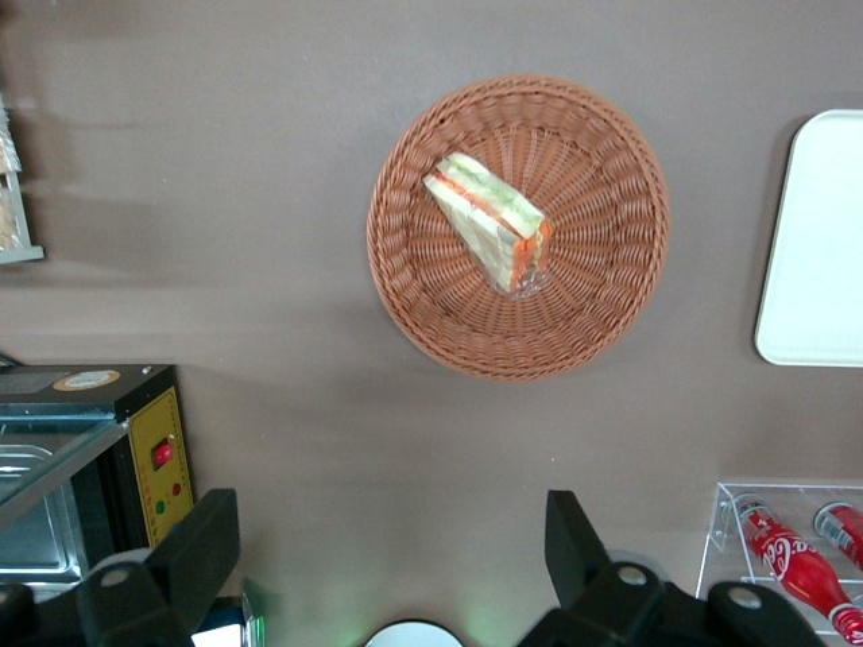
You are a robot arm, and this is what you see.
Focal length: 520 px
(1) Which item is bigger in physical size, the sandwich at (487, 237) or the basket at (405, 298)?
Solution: the basket
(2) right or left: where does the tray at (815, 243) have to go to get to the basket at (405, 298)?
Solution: left
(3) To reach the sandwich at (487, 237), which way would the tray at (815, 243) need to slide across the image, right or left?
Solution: left
